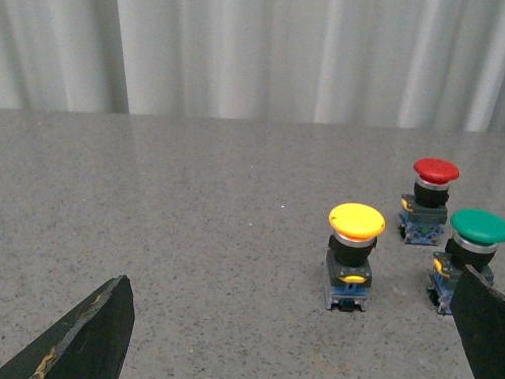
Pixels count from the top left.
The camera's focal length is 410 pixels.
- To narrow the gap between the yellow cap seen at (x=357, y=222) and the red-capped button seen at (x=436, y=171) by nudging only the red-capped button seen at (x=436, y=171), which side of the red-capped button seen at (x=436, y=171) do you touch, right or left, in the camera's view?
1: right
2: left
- 1
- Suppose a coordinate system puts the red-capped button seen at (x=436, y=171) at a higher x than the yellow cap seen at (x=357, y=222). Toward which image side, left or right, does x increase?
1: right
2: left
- 1
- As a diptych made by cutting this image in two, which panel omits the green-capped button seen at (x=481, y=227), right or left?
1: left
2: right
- 1
